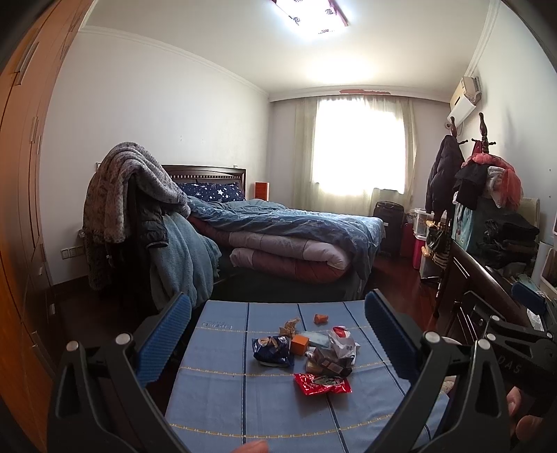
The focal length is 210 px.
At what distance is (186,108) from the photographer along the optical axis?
2.124m

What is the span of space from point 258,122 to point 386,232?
274.5 cm

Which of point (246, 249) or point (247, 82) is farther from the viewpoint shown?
point (247, 82)

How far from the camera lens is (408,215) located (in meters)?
2.670

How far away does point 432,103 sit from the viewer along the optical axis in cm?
224.4

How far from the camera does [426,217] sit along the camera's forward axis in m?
2.115

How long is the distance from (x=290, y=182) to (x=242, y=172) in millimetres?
899

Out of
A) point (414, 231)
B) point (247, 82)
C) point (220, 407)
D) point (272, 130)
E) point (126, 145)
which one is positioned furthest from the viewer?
point (272, 130)

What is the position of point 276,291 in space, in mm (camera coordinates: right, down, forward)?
(-10, 263, 920)

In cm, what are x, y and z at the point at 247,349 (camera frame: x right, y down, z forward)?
(-7.8, 29.0, 46.6)

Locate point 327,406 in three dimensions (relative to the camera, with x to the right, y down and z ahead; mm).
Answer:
(93, 335, 303)

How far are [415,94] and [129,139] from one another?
3814 millimetres

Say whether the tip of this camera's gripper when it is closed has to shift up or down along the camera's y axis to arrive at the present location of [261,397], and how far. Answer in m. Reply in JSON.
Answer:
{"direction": "down", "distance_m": 0.289}

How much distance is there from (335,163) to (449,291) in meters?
2.639

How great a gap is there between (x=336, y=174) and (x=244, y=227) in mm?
2656

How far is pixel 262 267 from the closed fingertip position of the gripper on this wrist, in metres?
0.825

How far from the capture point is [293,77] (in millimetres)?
2702

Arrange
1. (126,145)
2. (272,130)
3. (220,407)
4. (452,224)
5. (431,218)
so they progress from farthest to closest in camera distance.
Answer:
(272,130)
(431,218)
(452,224)
(126,145)
(220,407)

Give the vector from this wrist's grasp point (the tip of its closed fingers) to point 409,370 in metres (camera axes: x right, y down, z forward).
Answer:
(0.053, 0.021, -0.070)

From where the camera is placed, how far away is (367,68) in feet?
6.790

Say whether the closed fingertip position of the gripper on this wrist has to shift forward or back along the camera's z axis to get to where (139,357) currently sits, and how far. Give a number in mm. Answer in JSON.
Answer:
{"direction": "back", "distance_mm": 71}

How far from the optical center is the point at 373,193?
3025 mm

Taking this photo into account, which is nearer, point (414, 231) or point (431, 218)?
point (431, 218)

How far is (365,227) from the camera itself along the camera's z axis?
104.6cm

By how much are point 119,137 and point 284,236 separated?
75.77 inches

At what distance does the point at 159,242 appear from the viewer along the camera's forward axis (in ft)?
2.134
